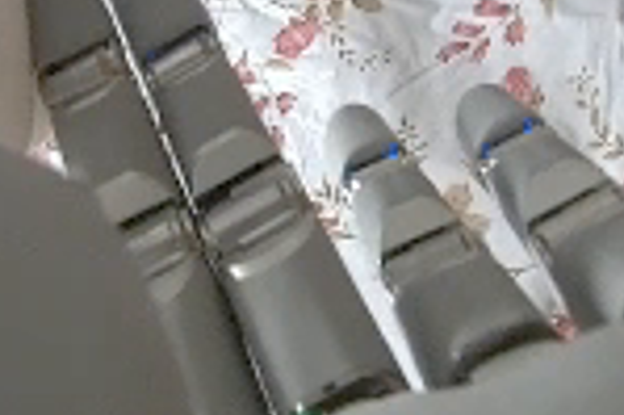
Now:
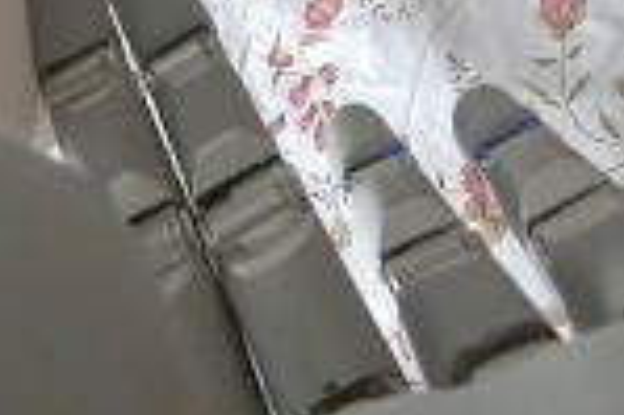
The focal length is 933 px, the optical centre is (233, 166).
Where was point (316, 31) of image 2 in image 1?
[281, 58]
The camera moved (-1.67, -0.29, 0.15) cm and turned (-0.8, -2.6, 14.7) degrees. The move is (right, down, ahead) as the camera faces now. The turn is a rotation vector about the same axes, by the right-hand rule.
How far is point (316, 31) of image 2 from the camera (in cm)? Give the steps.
Match in image 1: (281, 58)
Lens distortion: small, but non-square pixels can throw off triangulation
Depth by eye ~ 77.3 cm
